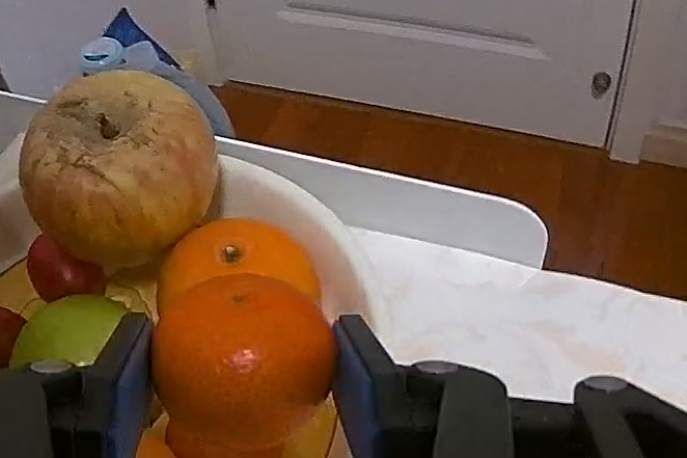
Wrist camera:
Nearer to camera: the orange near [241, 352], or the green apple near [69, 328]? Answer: The orange
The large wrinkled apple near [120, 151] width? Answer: 70 mm
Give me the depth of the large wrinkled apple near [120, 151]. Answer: 255 mm
